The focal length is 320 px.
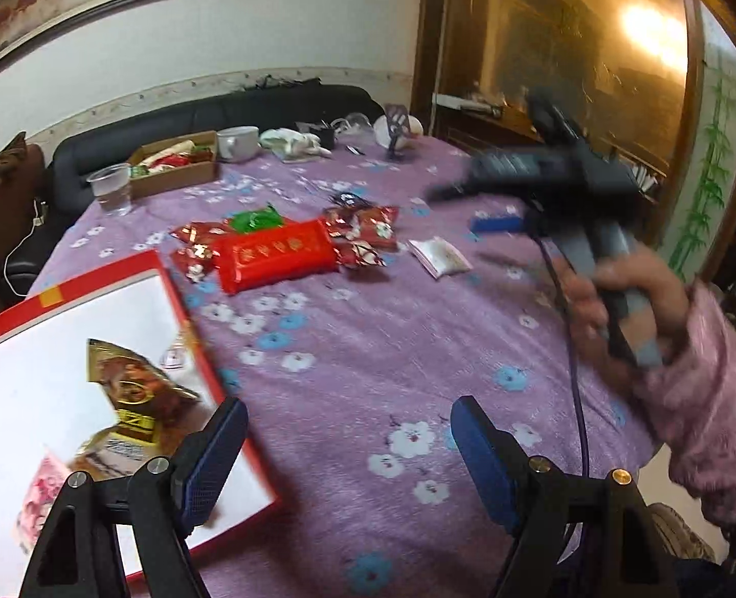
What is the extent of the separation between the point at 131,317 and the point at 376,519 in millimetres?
239

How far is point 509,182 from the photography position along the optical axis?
17.9cm

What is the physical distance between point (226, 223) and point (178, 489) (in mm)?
305

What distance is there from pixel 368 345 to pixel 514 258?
0.237 meters

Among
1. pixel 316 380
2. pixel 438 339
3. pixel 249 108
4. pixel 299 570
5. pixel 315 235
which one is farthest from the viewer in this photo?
pixel 249 108

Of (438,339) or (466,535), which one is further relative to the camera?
(438,339)

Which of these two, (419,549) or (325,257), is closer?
(419,549)

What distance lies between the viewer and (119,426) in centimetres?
10.4

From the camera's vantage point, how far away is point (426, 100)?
1570mm

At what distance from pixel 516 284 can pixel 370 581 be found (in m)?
0.295

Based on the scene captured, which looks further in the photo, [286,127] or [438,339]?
[286,127]

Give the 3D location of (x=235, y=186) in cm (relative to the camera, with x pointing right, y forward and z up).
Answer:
(-20.4, 43.9, 17.7)

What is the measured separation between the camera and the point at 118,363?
13.7 cm

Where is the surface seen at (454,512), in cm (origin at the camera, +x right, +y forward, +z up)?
(4.7, 13.2, -10.9)

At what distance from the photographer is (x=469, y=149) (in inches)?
52.35

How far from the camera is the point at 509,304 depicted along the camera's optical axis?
10.95 inches

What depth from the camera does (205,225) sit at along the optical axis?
12.16 inches

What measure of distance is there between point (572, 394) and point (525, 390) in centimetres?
4.5

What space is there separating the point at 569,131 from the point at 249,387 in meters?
0.278

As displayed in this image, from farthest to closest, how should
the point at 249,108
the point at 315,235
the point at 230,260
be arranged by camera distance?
the point at 249,108
the point at 315,235
the point at 230,260

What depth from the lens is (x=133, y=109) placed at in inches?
42.78

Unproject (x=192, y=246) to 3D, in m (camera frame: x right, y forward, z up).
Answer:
(-0.176, 0.281, 0.055)

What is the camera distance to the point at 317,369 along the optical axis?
20.2 cm
